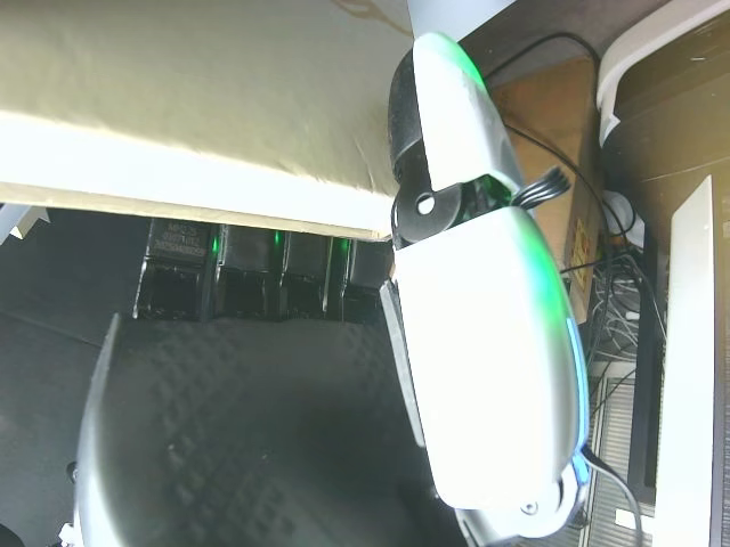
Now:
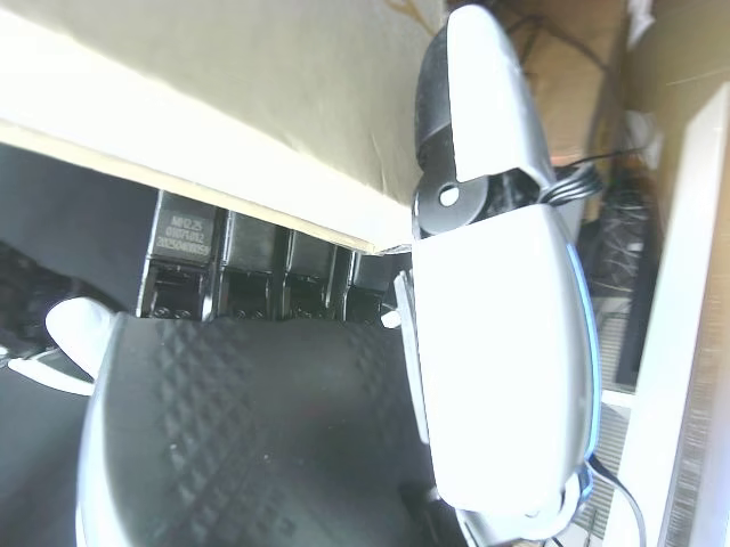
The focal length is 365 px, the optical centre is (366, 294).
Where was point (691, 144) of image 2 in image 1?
[678, 237]
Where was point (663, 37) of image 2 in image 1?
[634, 133]
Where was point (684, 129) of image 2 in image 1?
[671, 217]
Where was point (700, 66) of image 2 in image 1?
[677, 160]
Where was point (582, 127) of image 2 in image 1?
[556, 235]
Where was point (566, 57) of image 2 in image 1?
[535, 158]
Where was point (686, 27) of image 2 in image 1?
[656, 125]
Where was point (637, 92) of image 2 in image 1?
[614, 182]
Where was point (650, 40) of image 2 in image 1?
[621, 136]
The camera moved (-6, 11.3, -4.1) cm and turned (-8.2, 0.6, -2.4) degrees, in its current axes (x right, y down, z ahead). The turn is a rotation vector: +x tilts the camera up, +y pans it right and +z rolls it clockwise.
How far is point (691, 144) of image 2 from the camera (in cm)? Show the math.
In image 1: (678, 237)
Lens distortion: too large to triangulate
Depth by eye: about 60.8 cm
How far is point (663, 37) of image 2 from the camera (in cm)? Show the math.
In image 1: (634, 133)
Lens distortion: too large to triangulate
Depth by eye: about 56.1 cm
